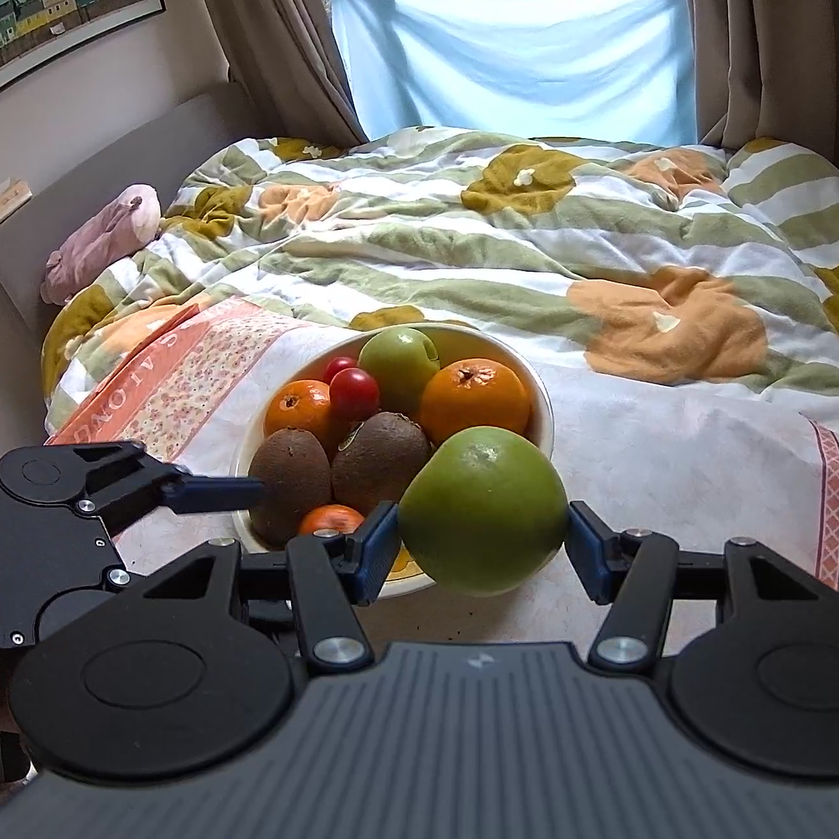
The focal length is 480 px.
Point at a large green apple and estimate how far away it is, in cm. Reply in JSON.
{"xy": [484, 517], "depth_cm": 11.8}
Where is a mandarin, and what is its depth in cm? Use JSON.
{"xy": [473, 392], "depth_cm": 26.1}
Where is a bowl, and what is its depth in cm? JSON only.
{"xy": [455, 342], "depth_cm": 33.1}
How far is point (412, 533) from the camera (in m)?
0.126
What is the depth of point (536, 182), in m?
0.875
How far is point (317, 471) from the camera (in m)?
0.252
